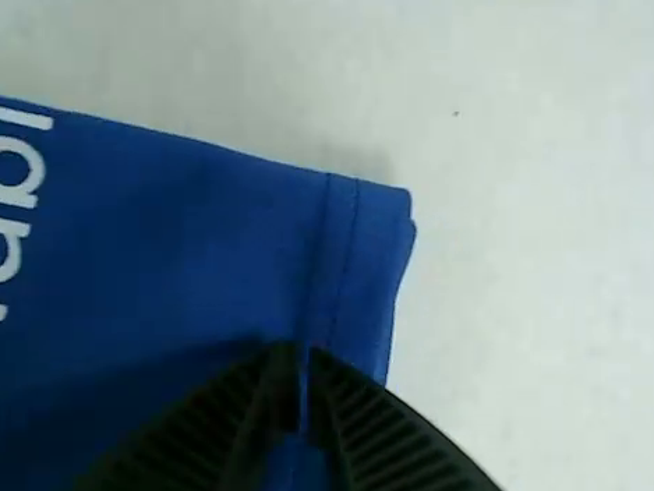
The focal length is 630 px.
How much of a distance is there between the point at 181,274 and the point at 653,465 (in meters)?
0.12

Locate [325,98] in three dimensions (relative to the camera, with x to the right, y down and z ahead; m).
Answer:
(0.000, -0.034, 0.149)

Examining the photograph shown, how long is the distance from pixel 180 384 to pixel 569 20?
12.1 cm

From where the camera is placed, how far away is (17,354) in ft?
0.41

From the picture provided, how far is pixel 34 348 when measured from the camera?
12.7cm

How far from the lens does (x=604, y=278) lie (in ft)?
0.49

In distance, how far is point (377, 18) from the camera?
14.9 centimetres

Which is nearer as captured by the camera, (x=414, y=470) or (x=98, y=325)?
(x=414, y=470)

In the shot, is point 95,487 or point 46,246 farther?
point 46,246

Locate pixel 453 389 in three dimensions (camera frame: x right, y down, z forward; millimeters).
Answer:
(31, 35, 150)

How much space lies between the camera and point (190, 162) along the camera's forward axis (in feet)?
0.44

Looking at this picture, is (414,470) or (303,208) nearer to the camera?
(414,470)

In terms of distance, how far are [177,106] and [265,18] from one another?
2.9 centimetres

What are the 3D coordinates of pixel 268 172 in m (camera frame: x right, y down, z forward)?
(-0.013, -0.016, 0.137)

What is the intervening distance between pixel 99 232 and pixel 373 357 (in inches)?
2.49

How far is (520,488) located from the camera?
15.0 centimetres

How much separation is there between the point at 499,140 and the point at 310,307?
0.197ft

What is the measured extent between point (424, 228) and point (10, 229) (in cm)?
9.0

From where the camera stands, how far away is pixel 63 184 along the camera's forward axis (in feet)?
0.43

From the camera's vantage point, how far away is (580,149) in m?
0.15

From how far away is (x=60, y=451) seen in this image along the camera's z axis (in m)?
0.13
